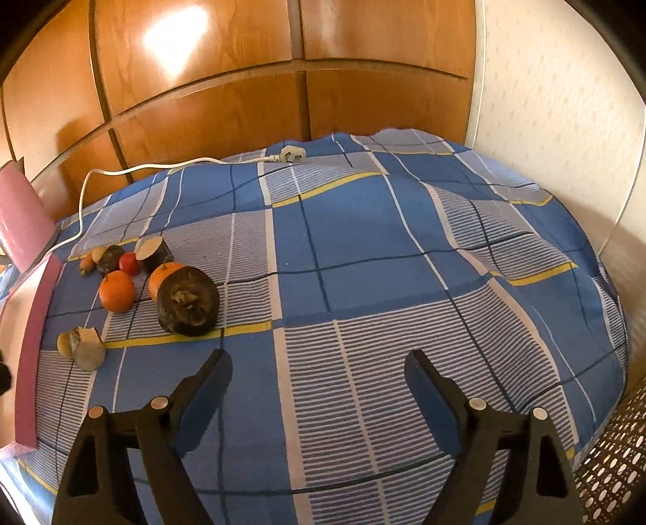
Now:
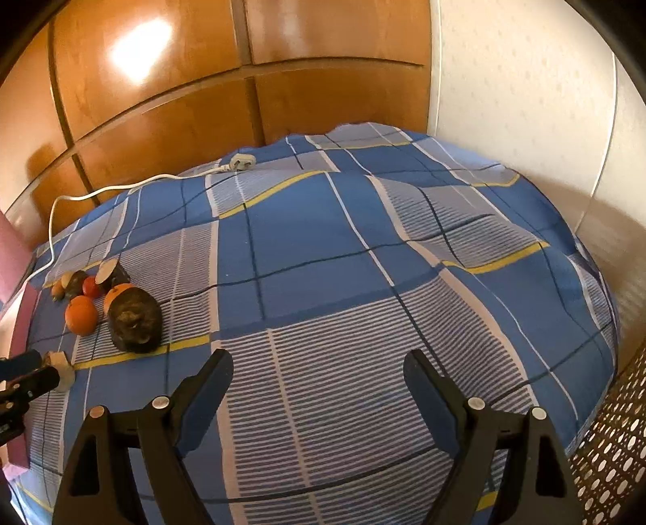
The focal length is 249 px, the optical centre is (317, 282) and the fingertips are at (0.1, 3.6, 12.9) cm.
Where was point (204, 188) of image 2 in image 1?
[257, 176]
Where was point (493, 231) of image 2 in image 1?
[531, 248]
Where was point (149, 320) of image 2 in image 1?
[207, 302]
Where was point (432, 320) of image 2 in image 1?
[481, 324]
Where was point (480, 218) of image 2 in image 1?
[520, 235]
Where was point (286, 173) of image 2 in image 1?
[340, 170]
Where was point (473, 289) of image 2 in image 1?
[517, 299]
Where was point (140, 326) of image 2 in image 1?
[196, 307]
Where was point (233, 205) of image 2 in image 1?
[288, 196]
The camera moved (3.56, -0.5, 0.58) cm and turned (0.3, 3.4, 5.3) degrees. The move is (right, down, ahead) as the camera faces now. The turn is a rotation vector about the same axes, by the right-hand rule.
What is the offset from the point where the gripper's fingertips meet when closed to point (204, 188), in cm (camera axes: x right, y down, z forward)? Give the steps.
Same point in image 1: (257, 176)
Lens distortion: too large to triangulate
Estimated depth ~ 26.2 cm
Right of the camera ~ -13.5 cm
Down from the camera ~ -11.2 cm
Offset = (right, down, depth) - fingertips = (-13.5, -11.2, 26.2) - (0.1, 3.6, 12.9) = (-13.6, -14.8, 13.3) cm
Would the fingertips close on that exact spot? no
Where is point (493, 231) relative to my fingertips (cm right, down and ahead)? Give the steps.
Same point in image 1: (531, 248)
Lens distortion: too large to triangulate
Estimated depth ~ 17.8 cm
Right of the camera ~ 15.7 cm
Down from the camera ~ -4.5 cm
Offset = (right, down, depth) - fingertips = (15.7, -4.5, 17.8) - (0.1, 3.6, 12.9) = (15.6, -8.1, 4.9) cm
Would the fingertips close on that exact spot? no
